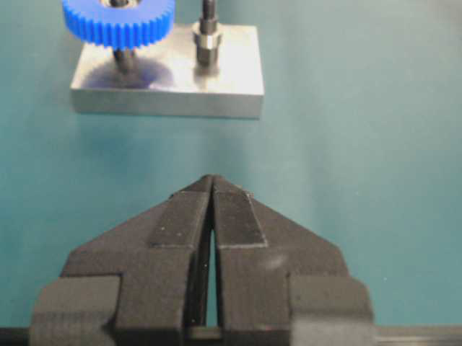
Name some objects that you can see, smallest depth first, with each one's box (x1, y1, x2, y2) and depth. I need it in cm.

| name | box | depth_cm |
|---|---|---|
| blue plastic gear | [62, 0, 175, 50] | 33.6 |
| silver metal block | [71, 25, 264, 118] | 37.1 |

